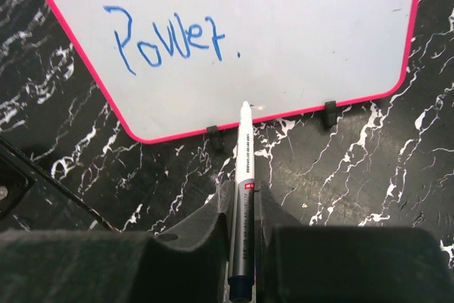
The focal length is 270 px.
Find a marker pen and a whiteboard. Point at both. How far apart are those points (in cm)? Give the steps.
Marker pen: at (241, 274), depth ≈ 9.9 cm
Whiteboard: at (183, 57), depth ≈ 29.0 cm
Gap across the image ≈ 16.5 cm
Depth gap = 29.0 − 9.9 = 19.1 cm
Total distance = √(gap across the image² + depth gap²) = √(16.5² + 19.1²) = 25.2 cm
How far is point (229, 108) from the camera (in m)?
0.333
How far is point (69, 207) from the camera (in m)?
0.370
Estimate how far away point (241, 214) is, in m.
0.121
